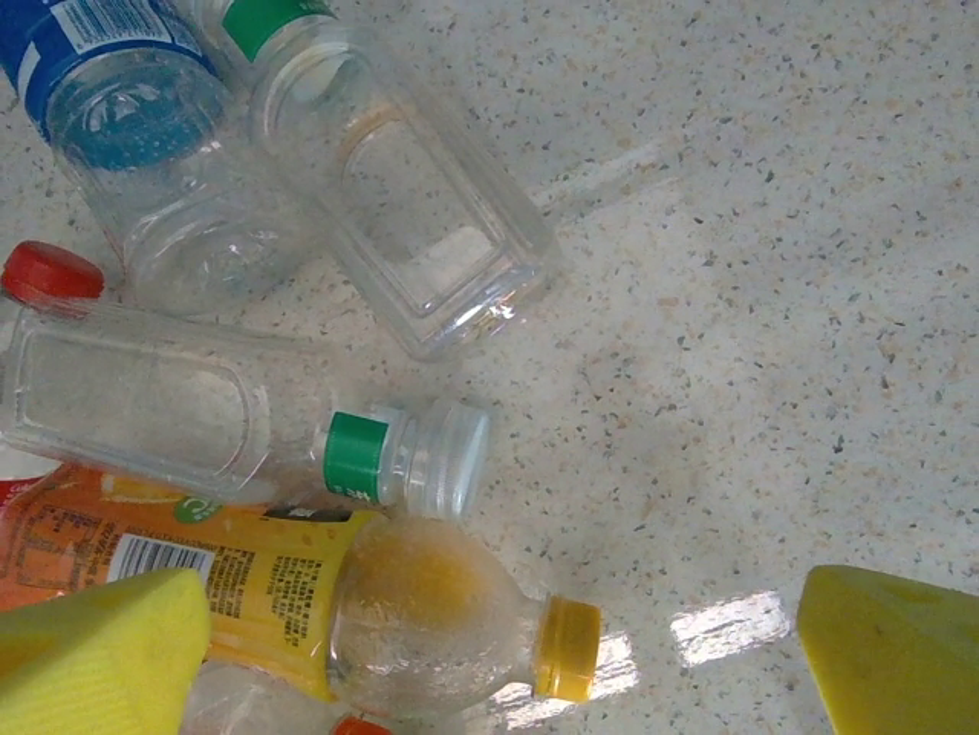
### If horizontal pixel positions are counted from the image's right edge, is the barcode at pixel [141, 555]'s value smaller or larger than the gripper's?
larger

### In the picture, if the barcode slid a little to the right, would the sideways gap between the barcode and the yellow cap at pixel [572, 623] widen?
no

